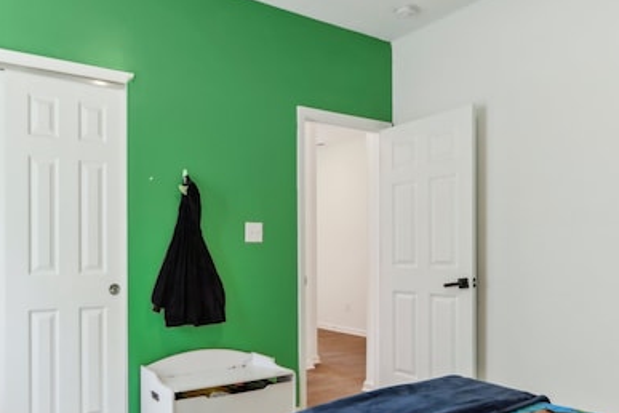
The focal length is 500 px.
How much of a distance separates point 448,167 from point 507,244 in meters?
0.59

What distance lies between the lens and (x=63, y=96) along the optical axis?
2.48m

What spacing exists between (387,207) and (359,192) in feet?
10.5

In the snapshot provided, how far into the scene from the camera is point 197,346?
9.12ft

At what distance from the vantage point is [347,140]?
23.1 ft

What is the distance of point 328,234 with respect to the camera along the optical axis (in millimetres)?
7330

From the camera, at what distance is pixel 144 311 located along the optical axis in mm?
2606

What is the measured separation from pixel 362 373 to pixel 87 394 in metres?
2.62

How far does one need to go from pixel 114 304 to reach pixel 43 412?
2.07 ft

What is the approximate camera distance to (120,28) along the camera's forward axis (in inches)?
106

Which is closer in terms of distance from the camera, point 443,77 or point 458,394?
point 458,394

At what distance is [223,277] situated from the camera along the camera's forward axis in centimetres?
293

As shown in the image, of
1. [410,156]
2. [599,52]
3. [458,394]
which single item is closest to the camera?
[458,394]

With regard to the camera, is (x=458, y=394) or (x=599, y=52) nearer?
(x=458, y=394)

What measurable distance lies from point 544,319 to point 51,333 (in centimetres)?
270

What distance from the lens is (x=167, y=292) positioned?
2.63 meters

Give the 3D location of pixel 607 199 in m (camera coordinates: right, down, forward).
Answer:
(1.51, -0.02, 2.77)

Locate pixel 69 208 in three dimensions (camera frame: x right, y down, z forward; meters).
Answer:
(-1.24, 0.01, 2.43)

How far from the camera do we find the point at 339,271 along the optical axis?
7045mm

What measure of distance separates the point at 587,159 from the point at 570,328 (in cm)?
92

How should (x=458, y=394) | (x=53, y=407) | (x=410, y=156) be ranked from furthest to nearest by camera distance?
1. (x=410, y=156)
2. (x=53, y=407)
3. (x=458, y=394)

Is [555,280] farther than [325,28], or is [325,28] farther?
[325,28]

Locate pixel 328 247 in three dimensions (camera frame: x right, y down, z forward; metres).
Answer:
(0.25, 0.62, 7.29)
